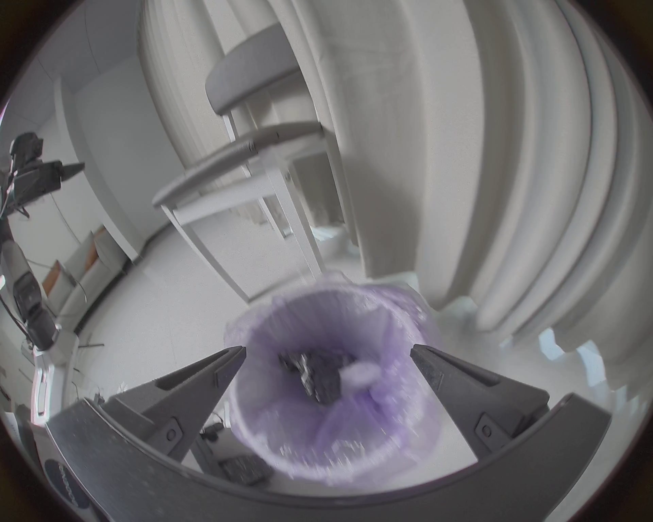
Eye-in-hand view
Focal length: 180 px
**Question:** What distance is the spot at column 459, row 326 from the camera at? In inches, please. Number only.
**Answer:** 13.7

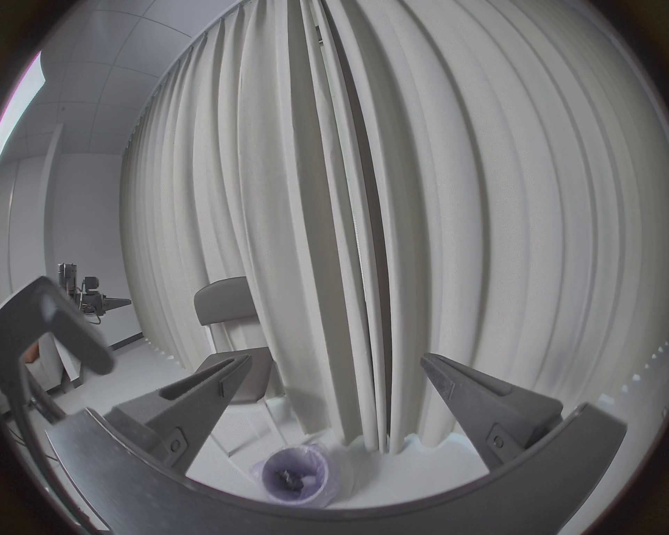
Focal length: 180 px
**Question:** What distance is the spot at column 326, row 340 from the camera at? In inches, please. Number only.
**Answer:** 20.1

